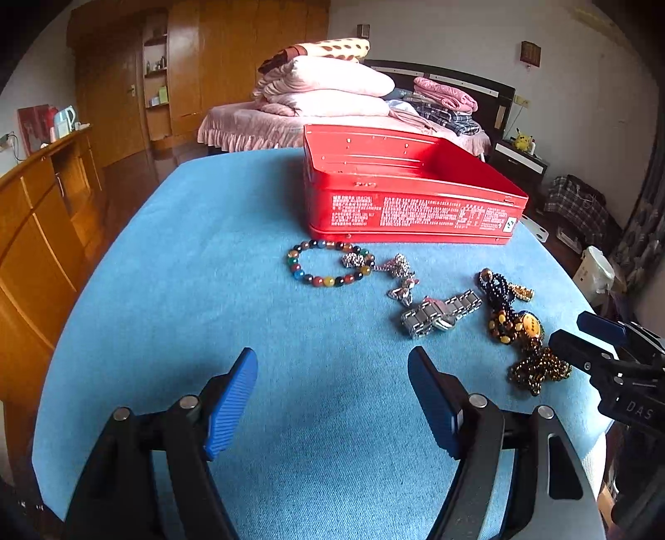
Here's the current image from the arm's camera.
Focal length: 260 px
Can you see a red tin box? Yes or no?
Yes.
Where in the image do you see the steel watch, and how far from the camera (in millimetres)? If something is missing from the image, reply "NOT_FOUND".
(441,314), 160 mm
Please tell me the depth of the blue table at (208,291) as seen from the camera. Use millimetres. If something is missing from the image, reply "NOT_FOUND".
About 182 mm.
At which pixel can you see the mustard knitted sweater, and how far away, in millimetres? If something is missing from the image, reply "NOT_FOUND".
NOT_FOUND
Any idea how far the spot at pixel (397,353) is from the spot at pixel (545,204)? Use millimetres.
About 2326 mm.
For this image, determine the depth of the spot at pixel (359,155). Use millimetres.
About 386 mm.
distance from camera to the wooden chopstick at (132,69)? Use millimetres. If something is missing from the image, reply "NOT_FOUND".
NOT_FOUND
